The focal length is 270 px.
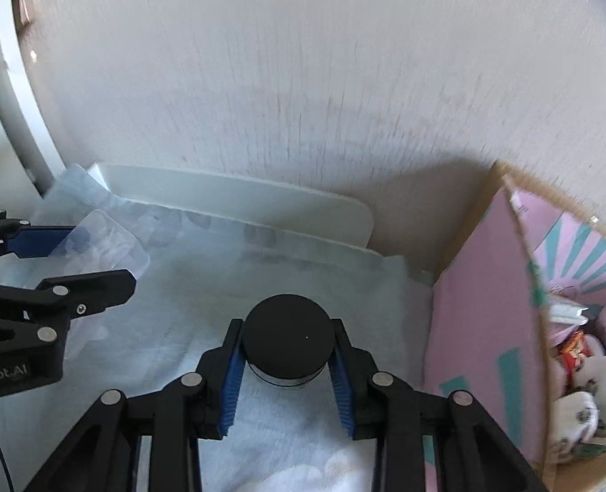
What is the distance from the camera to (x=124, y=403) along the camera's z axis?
0.056 m

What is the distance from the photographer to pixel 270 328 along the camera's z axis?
102 mm

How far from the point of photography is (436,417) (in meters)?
0.061

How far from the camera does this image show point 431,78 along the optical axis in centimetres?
12.8

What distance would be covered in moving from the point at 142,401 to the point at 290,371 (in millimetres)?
52

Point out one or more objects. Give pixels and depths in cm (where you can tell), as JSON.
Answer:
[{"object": "round black jar", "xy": [287, 338], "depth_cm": 9.9}, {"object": "open pink cardboard box", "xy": [485, 311]}, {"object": "white tray", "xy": [240, 196]}]

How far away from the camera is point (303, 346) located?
0.097m

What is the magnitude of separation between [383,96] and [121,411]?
0.194 metres

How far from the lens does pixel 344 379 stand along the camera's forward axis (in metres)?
0.082

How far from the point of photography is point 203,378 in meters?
0.074

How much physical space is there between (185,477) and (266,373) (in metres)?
0.054

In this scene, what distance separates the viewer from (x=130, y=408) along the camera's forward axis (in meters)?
0.058

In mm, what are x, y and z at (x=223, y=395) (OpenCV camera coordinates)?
(-23, 45, 71)

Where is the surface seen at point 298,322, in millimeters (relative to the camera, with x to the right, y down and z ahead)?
(-2, 30, 104)
